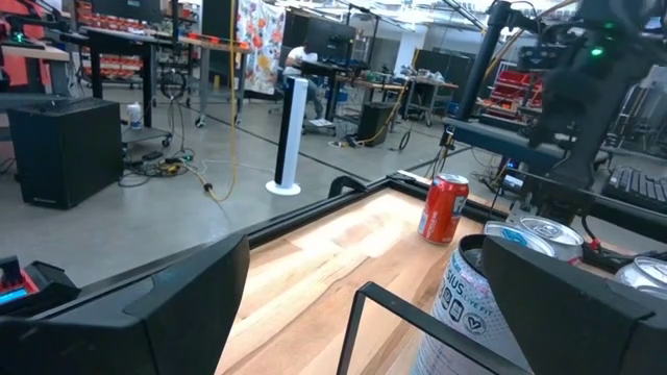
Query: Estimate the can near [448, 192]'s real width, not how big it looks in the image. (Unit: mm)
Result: It measures about 63 mm.
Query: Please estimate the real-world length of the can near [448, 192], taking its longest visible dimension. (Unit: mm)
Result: Approximately 126 mm.
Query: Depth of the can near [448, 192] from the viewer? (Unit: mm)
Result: Approximately 584 mm.
